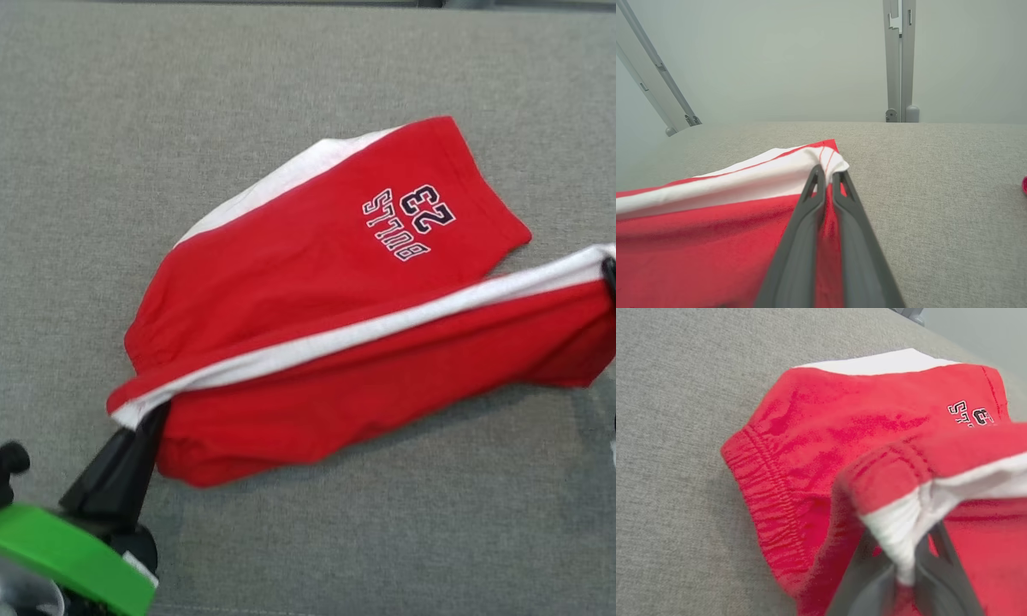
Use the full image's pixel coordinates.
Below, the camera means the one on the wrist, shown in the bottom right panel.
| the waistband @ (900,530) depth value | 79 mm. |
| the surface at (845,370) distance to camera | 266 mm. |
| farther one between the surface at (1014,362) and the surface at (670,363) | The surface at (1014,362). |
